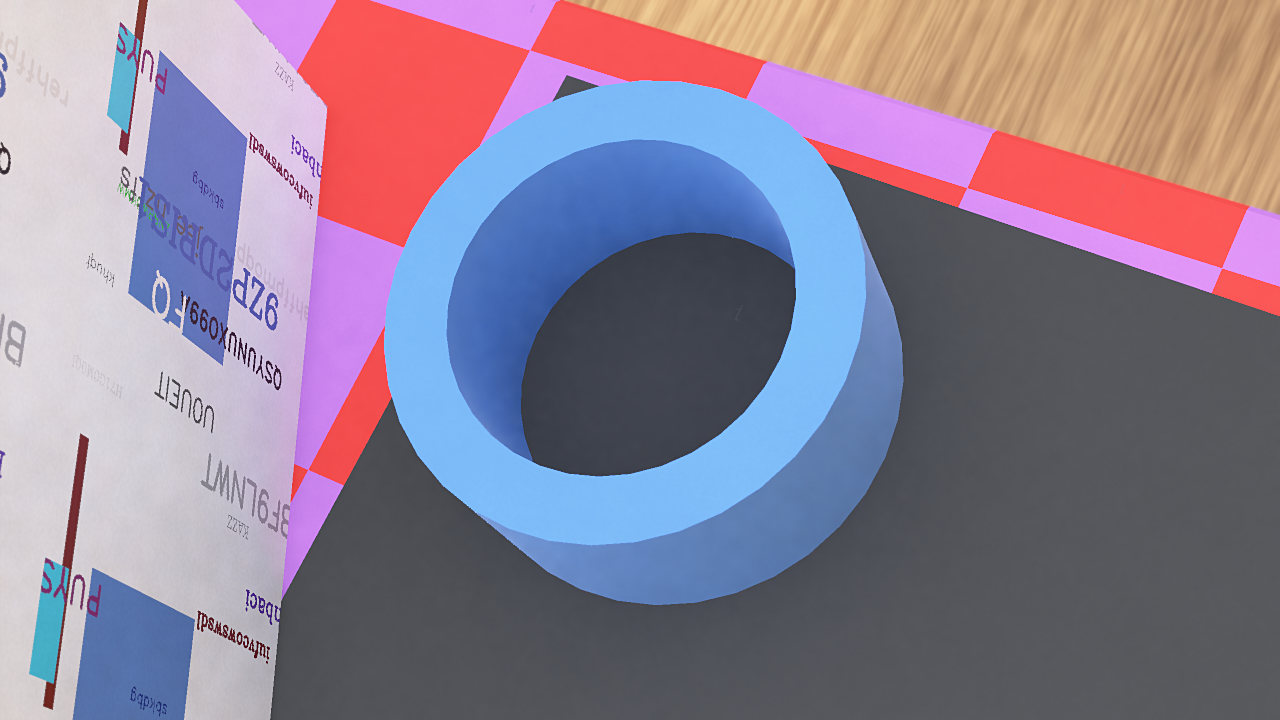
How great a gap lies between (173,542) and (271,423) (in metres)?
0.055

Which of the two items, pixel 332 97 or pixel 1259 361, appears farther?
pixel 332 97

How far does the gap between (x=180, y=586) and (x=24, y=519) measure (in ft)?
0.193

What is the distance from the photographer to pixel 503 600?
0.447 m

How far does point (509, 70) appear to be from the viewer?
0.499 m

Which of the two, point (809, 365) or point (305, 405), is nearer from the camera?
point (809, 365)

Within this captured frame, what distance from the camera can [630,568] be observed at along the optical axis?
0.409 meters

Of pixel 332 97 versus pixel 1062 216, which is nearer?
pixel 1062 216

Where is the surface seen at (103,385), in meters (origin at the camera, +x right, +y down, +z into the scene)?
(-0.107, 0.005, 0.393)

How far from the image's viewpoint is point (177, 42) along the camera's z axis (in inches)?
17.09

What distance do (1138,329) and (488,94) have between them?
17.3cm

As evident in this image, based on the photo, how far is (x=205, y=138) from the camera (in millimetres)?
443

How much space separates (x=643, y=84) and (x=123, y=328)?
12.2 cm

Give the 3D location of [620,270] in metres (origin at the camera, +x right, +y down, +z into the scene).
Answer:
(-0.005, -0.021, 0.469)

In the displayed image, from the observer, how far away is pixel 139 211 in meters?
0.412

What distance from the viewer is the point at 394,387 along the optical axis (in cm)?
41.9

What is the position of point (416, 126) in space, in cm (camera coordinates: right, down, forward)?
(-5.7, -5.9, 50.1)

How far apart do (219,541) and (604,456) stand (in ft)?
0.289

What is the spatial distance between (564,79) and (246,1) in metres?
0.098

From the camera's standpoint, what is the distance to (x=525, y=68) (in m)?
0.498

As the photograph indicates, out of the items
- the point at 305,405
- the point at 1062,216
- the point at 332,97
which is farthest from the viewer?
the point at 332,97

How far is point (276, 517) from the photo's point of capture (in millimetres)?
462

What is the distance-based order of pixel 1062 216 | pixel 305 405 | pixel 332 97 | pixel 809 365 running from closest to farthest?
pixel 809 365
pixel 1062 216
pixel 305 405
pixel 332 97
